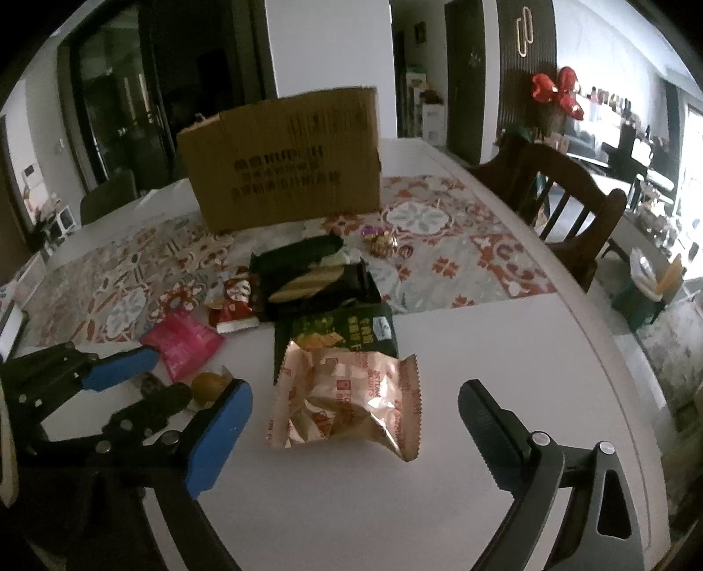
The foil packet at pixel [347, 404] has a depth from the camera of 12.3 cm.
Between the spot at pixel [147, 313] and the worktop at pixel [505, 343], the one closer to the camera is the worktop at pixel [505, 343].
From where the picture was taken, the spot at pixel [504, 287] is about 21.8 cm away.
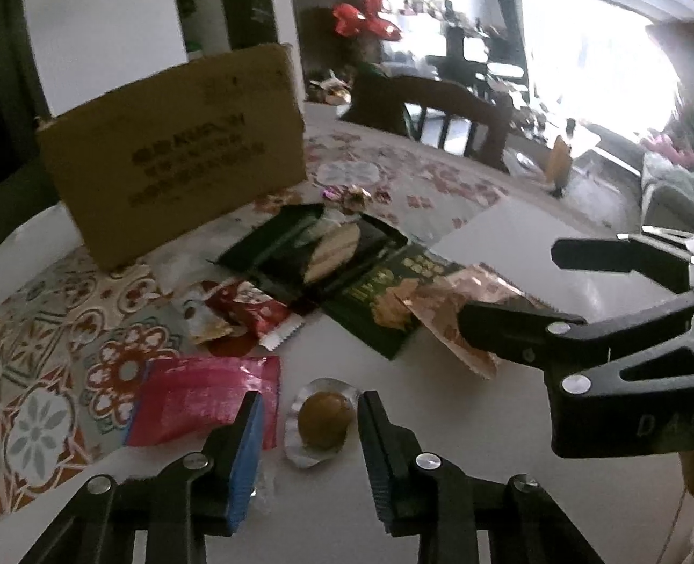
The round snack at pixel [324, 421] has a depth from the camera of 13.6 cm.
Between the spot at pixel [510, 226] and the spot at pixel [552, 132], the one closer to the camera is the spot at pixel [510, 226].
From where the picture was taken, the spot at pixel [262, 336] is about 17.1 cm away.
